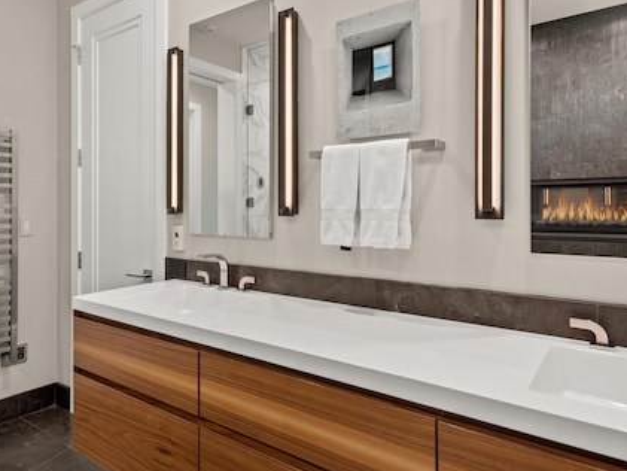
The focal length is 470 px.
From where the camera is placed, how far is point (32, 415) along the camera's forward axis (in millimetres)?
2678

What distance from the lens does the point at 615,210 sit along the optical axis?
1.34 metres

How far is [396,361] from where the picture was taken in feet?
3.69

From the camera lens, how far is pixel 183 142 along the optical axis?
216 cm

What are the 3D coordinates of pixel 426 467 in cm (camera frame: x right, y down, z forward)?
(22, 46, 100)

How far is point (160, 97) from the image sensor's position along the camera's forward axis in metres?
2.23

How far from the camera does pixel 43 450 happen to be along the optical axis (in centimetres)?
229

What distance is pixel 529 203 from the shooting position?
1.44 m

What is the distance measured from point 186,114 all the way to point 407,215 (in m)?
1.17

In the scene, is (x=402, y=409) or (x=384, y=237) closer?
(x=402, y=409)

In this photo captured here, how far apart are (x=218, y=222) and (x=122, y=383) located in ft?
2.59

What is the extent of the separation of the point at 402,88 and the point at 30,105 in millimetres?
2269

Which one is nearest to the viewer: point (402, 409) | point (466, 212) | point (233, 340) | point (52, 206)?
point (402, 409)

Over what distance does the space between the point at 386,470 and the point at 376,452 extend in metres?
0.04

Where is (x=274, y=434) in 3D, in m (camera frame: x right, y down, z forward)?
(-0.10, 0.50, 1.21)

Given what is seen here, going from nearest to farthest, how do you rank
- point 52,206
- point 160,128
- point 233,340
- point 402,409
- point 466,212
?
point 402,409
point 233,340
point 466,212
point 160,128
point 52,206

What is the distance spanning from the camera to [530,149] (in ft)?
4.65

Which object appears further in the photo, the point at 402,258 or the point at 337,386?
the point at 402,258

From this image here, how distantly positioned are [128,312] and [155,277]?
767mm

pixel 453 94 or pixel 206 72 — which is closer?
pixel 453 94

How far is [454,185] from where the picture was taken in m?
1.54

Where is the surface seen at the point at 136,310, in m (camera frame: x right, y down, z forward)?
(-0.59, 0.25, 1.52)

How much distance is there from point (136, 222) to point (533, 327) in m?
1.84
